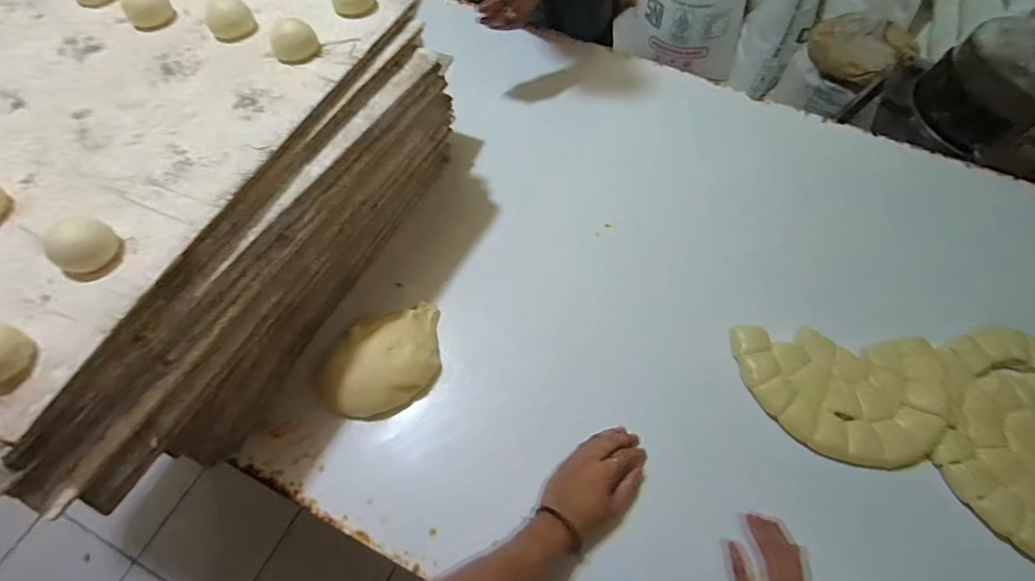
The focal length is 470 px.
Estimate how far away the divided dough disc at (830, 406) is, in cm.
63.5
